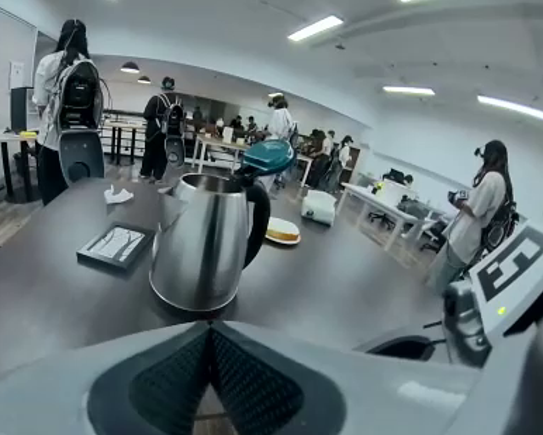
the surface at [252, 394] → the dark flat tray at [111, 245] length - 436 mm.
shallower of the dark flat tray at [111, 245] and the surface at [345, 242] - The dark flat tray at [111, 245].
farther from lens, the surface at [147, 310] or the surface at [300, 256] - The surface at [300, 256].
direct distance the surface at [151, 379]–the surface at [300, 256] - 569 mm.
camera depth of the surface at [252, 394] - 70 mm.
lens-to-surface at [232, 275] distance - 315 mm.
